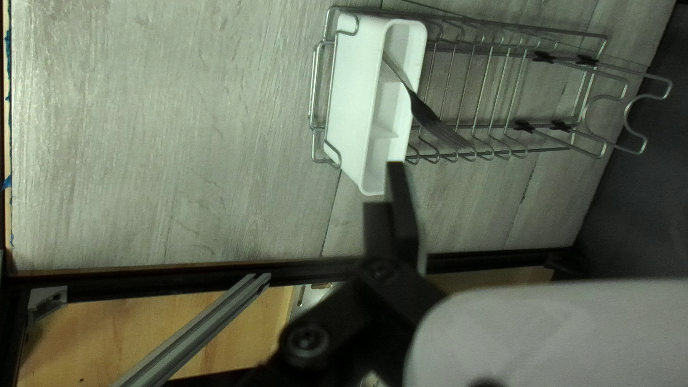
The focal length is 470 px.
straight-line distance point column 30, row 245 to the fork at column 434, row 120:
37.6 centimeters
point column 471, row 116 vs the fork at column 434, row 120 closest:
The fork at column 434, row 120
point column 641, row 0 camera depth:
61.9 centimeters
